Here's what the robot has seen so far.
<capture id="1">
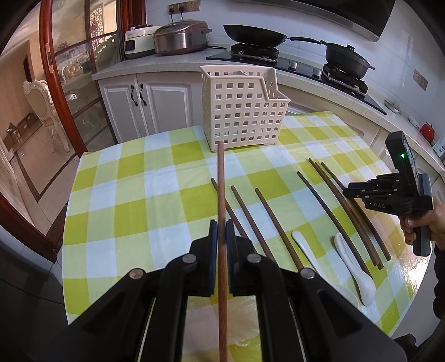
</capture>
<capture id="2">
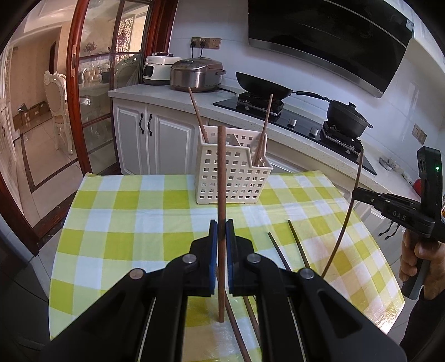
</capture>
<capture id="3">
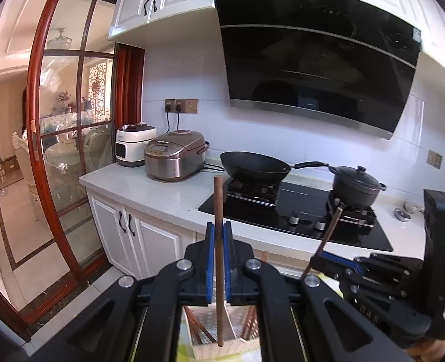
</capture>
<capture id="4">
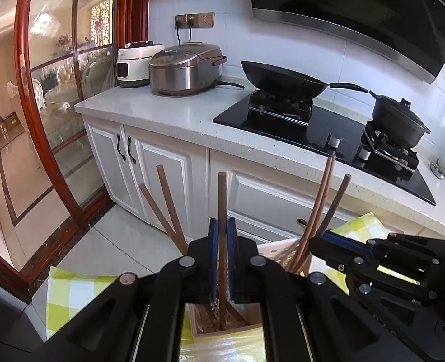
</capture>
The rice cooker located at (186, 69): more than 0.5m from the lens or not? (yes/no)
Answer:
Yes
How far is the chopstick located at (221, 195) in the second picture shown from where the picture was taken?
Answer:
Approximately 0.129m
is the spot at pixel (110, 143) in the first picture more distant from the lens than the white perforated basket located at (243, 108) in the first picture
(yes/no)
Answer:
Yes
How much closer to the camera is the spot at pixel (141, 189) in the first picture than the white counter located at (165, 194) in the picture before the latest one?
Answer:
0.522m
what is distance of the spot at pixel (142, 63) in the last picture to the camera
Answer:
Approximately 0.765m
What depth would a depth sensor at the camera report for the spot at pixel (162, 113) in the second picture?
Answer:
Approximately 0.780m
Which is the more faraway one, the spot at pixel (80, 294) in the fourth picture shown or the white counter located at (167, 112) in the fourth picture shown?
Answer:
The white counter located at (167, 112) in the fourth picture shown
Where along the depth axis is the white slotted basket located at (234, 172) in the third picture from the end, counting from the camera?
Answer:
Approximately 0.325m
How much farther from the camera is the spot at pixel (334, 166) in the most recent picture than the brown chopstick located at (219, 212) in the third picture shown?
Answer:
0.287m
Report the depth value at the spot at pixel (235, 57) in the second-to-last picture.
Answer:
Approximately 0.720m
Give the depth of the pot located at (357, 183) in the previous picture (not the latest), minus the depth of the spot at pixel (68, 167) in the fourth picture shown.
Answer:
-0.339m
